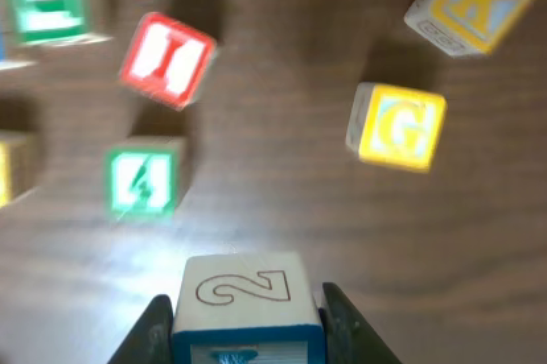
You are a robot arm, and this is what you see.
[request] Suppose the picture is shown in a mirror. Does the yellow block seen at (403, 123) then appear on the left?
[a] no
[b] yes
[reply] [b] yes
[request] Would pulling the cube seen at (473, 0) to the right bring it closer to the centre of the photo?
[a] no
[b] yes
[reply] [a] no
